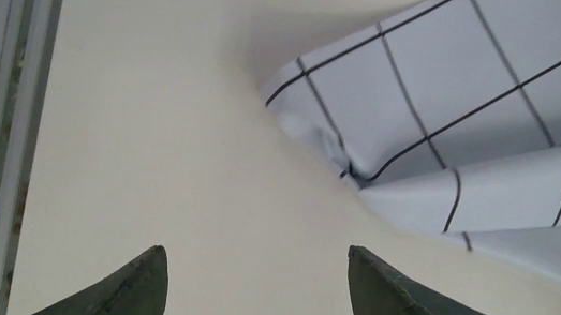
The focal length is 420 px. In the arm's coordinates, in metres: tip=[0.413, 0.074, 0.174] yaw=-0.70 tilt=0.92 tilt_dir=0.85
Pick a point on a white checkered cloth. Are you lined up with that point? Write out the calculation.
White checkered cloth: at (456, 110)
Where the gripper would land if it went straight down: (255, 241)
Error right in the image ≈ 0.152 m
Error up in the image ≈ 0.096 m
Image right, in the arm's axes = (cos(yaw), sin(yaw)) = (cos(-0.70), sin(-0.70)) = (0.765, -0.644)
Image up, in the arm's axes = (-sin(yaw), cos(yaw)) = (0.644, 0.765)
Move = error right × image right + error up × image up = 0.152 × (0.765, -0.644) + 0.096 × (0.644, 0.765) = (0.178, -0.024) m
New position = tip + move = (0.413, 0.074) + (0.178, -0.024) = (0.591, 0.050) m
Distance to move = √(0.178² + (-0.024)²) = 0.180 m
Lined up (within 0.02 m)? 0.180 ≥ 0.02, so no
